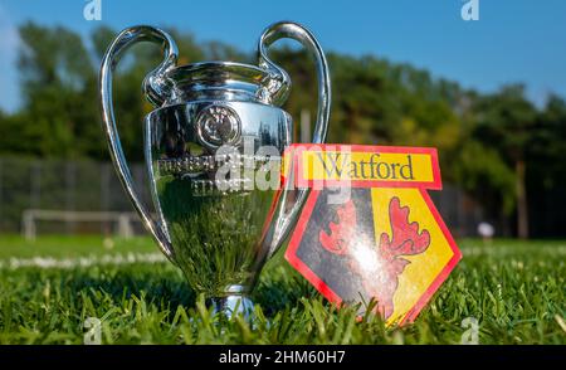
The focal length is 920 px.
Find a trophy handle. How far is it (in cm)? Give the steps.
Position in the image: (152, 96)
Opposite edges: (132, 28), (170, 259)
Apparent size = √((170 − 132)² + (259 − 28)²) = 234 px
True size ≈ 12.2 cm
Distance = focal length × true size ÷ apparent size = 920 × 12.2 ÷ 234 = 48.0 cm
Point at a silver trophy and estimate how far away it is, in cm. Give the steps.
Position in the image: (210, 146)
Opposite edges: (208, 63), (225, 312)
Apparent size = √((225 − 208)² + (312 − 63)²) = 250 px
True size ≈ 12.5 cm
Distance = focal length × true size ÷ apparent size = 920 × 12.5 ÷ 250 = 46.0 cm
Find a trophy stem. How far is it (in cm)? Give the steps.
Position in the image: (233, 302)
Opposite edges: (210, 301), (253, 305)
Apparent size = √((253 − 210)² + (305 − 301)²) = 43 px
True size ≈ 2.2 cm
Distance = focal length × true size ÷ apparent size = 920 × 2.2 ÷ 43 = 47.1 cm
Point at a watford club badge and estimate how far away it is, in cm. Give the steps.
Position in the image: (371, 227)
Opposite edges: (330, 145), (416, 315)
Apparent size = √((416 − 330)² + (315 − 145)²) = 191 px
True size ≈ 9.8 cm
Distance = focal length × true size ÷ apparent size = 920 × 9.8 ÷ 191 = 47.2 cm
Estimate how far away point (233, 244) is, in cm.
46.1
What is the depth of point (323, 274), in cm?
46.2
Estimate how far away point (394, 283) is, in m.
0.462
